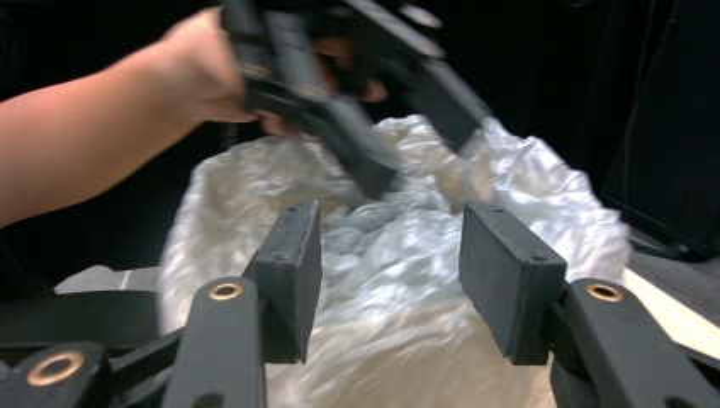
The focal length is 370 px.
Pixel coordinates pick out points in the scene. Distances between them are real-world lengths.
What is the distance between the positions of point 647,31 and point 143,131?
5.360ft

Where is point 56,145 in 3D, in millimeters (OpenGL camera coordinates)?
(-234, 45, -283)

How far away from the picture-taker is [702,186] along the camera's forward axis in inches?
53.53

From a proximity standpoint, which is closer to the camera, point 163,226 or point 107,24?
point 107,24

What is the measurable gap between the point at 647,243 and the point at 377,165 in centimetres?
190.2

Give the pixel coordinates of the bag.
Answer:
(525, 186)

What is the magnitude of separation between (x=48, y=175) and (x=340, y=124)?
0.290 meters

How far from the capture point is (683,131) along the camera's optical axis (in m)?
1.343

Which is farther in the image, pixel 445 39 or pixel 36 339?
pixel 445 39

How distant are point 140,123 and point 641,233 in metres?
1.933

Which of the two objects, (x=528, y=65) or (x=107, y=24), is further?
(x=528, y=65)

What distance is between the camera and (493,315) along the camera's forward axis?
0.272ft

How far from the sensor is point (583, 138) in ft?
4.878

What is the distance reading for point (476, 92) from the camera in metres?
1.428

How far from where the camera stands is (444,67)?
0.542 feet

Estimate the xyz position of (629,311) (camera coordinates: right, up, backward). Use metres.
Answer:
(0.046, -0.018, -0.062)

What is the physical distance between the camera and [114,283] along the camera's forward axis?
1.385m

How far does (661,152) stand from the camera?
1418mm
